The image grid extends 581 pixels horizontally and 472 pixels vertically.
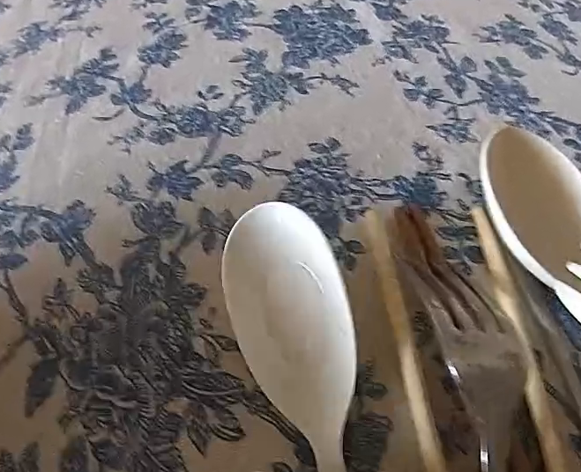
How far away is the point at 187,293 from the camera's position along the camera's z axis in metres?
0.161

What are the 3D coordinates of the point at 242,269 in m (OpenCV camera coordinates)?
(-0.014, 0.009, 0.154)

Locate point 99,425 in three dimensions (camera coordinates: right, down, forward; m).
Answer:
(-0.052, 0.049, 0.133)

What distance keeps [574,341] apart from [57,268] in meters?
0.167

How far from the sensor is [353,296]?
0.523 feet

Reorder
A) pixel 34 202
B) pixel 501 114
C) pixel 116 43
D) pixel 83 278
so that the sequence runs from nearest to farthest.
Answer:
pixel 83 278 < pixel 34 202 < pixel 501 114 < pixel 116 43

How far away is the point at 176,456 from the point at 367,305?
0.069 meters

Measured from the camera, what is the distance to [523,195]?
0.162 m

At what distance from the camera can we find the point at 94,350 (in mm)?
148

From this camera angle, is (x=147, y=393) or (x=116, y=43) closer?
(x=147, y=393)

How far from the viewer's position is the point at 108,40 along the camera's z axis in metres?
0.270

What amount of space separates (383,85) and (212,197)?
9.9 cm

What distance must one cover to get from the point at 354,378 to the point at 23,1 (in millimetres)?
351

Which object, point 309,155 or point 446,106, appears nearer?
point 309,155

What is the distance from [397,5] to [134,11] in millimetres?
150

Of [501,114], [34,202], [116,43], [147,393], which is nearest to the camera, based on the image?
[147,393]

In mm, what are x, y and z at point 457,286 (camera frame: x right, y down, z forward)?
(49, 14, 156)

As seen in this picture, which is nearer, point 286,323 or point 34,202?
point 286,323

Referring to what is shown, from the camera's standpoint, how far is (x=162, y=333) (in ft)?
0.496

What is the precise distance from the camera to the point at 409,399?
0.451ft

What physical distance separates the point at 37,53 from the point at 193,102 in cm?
11.9

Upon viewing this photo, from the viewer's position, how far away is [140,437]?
0.428 ft

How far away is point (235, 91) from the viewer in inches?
9.04
